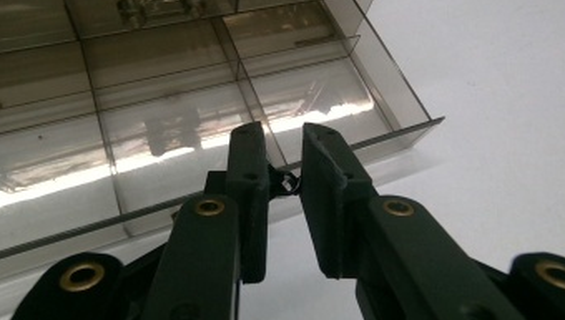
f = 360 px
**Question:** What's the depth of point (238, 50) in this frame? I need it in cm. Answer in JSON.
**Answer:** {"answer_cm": 20.8}

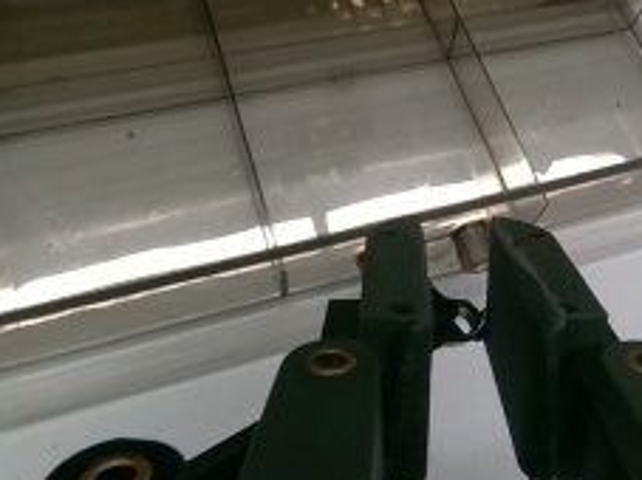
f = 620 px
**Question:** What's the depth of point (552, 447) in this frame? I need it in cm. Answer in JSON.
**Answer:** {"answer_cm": 7.8}

